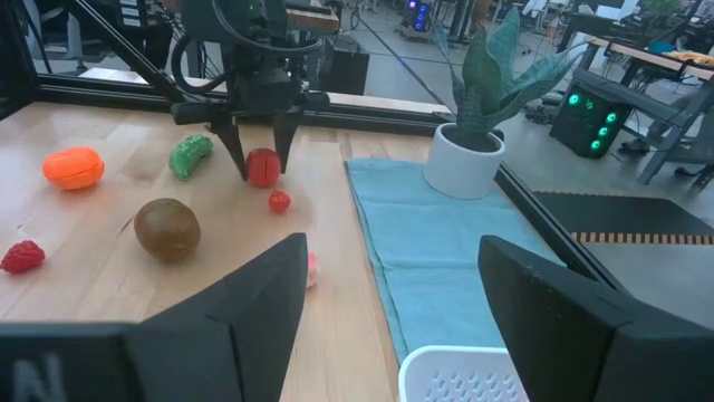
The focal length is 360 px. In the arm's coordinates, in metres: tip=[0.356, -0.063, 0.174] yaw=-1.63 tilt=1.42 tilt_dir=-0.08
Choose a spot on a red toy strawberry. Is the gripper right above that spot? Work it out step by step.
Red toy strawberry: pixel (23, 257)
Going straight down, the gripper lands: below the image
Gap right in the image ≈ -0.260 m
Gap up in the image ≈ 0.146 m
Image right, in the arm's axes = (cos(yaw), sin(yaw)) = (cos(-1.63), sin(-1.63)) = (-0.059, -0.998)
Image up, in the arm's axes = (-sin(yaw), cos(yaw)) = (0.998, -0.059)
Move = gap right × image right + gap up × image up = -0.260 × (-0.059, -0.998) + 0.146 × (0.998, -0.059) = (0.161, 0.251) m
New position = tip + move = (0.356, -0.063) + (0.161, 0.251) = (0.517, 0.188) m
Length of the move = √(0.161² + 0.251²) = 0.298 m
Lined up (within 0.02 m)? 0.298 ≥ 0.02, so no
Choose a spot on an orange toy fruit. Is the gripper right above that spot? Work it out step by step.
Orange toy fruit: pixel (73, 168)
Going straight down, the gripper lands: below the image
Gap right in the image ≈ -0.290 m
Gap up in the image ≈ 0.258 m
Image right, in the arm's axes = (cos(yaw), sin(yaw)) = (cos(-1.63), sin(-1.63)) = (-0.059, -0.998)
Image up, in the arm's axes = (-sin(yaw), cos(yaw)) = (0.998, -0.059)
Move = gap right × image right + gap up × image up = -0.290 × (-0.059, -0.998) + 0.258 × (0.998, -0.059) = (0.275, 0.274) m
New position = tip + move = (0.356, -0.063) + (0.275, 0.274) = (0.631, 0.211) m
Length of the move = √(0.275² + 0.274²) = 0.388 m
Lined up (within 0.02 m)? 0.388 ≥ 0.02, so no
